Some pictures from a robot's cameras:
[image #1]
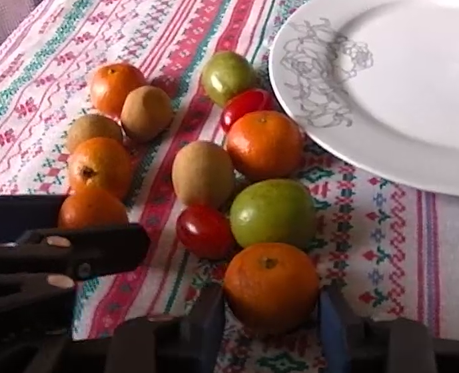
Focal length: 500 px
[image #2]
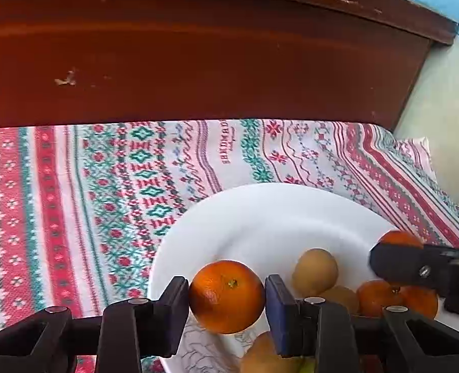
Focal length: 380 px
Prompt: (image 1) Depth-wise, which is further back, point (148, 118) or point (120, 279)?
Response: point (148, 118)

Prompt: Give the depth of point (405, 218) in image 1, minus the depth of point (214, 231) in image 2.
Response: -4.2 centimetres

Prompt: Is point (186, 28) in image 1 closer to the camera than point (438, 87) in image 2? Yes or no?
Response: yes

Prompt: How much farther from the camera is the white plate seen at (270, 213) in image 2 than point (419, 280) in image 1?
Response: 9.0 centimetres

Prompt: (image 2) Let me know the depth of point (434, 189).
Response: approx. 35.2 centimetres

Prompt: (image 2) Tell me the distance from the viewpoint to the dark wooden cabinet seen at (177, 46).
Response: approx. 24.6 centimetres

